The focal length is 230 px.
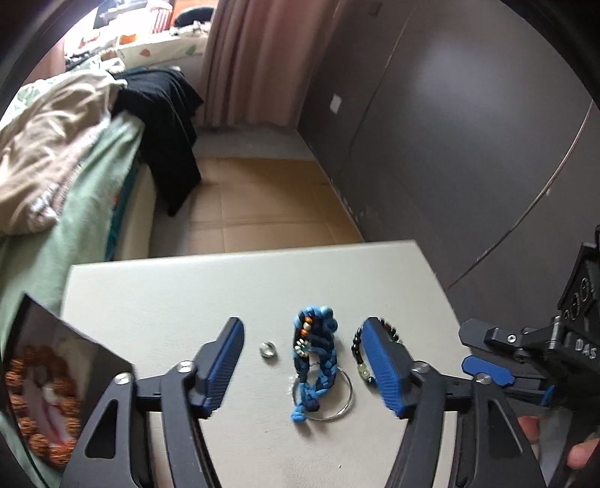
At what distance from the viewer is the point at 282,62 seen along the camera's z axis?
0.961 metres

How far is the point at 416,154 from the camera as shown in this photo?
0.632m

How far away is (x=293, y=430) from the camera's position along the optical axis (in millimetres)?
144

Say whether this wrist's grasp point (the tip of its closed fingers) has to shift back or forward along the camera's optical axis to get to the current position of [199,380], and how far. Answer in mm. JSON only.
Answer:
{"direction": "back", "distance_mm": 63}

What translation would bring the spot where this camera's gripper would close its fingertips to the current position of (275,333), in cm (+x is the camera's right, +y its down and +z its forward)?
(-2.3, 2.6, 5.8)

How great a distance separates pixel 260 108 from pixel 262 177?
59.4 cm

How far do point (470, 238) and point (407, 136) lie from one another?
1.334ft

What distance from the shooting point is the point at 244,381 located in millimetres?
158

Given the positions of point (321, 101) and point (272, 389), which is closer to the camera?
point (272, 389)

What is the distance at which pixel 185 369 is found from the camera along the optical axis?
0.233ft

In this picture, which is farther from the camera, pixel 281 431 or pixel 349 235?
pixel 349 235

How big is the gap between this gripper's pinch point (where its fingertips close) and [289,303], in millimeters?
78

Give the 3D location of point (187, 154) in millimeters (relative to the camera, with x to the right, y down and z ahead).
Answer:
(-429, -399, 724)

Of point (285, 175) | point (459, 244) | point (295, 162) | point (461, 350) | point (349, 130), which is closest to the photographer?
point (461, 350)

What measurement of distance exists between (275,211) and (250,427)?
848 mm

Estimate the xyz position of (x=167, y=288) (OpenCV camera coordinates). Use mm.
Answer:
(-121, 24, 181)

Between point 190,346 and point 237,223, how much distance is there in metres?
0.721

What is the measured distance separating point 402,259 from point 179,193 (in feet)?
2.705

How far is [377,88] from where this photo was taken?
71.1 cm

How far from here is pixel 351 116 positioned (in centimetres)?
89.7

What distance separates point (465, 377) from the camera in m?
0.198

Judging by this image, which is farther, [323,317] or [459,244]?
[459,244]

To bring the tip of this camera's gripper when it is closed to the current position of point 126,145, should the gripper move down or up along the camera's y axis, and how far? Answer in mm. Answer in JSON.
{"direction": "up", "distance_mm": 281}

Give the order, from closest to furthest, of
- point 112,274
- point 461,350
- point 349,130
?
point 112,274 < point 461,350 < point 349,130

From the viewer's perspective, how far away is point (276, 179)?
1.049 meters

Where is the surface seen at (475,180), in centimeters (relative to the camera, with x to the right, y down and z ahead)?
(46.1, -21.5, 45.9)

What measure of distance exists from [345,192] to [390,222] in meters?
0.323
